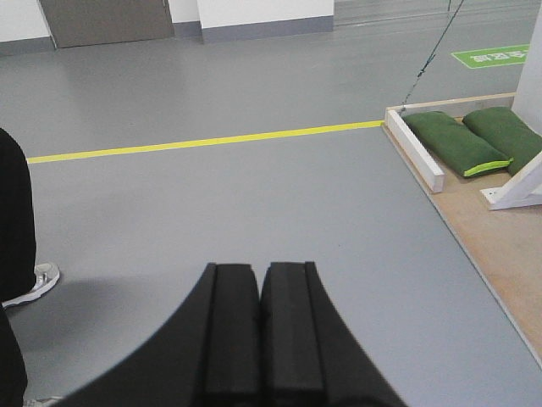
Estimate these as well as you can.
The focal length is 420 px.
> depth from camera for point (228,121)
Point (228,121) lies at roughly 209.0cm from the camera.
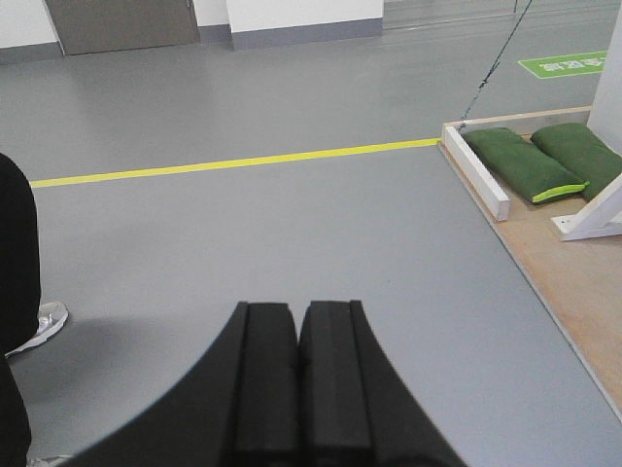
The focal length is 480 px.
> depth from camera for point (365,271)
Point (365,271) lies at roughly 137.3cm from the camera.
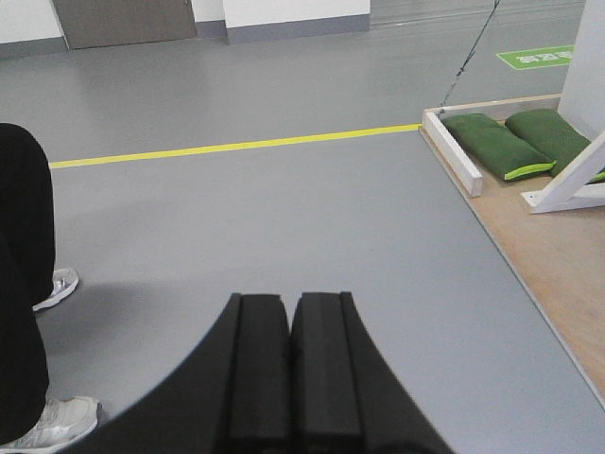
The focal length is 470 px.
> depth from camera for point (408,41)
Point (408,41) lies at roughly 290.8cm from the camera.
